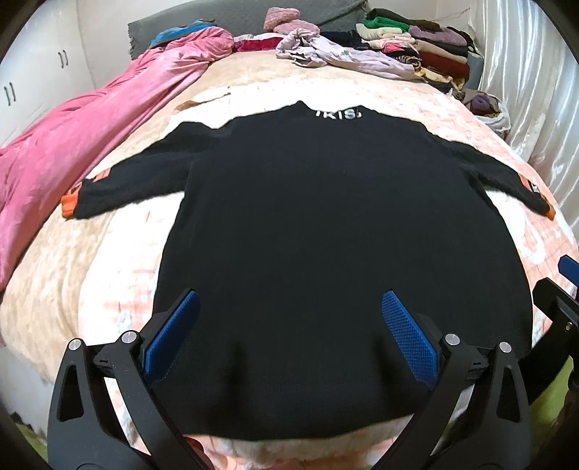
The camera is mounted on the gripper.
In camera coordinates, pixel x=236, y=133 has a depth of 317 mm.
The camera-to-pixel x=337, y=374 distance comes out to 138 mm.
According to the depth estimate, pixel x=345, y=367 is 140 mm from the camera.
